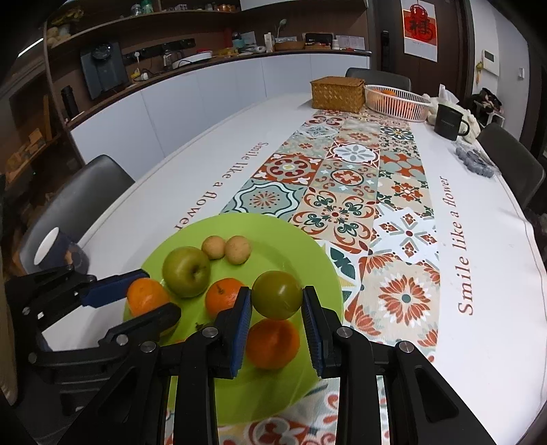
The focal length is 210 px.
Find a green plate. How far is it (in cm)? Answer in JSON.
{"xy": [257, 394], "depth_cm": 12.3}
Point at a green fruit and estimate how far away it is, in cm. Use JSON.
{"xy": [276, 294], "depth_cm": 10.7}
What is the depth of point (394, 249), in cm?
21.3
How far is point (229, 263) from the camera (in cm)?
21.9
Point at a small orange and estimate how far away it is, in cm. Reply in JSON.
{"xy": [145, 294], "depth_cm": 11.3}
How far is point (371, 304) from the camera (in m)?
0.176
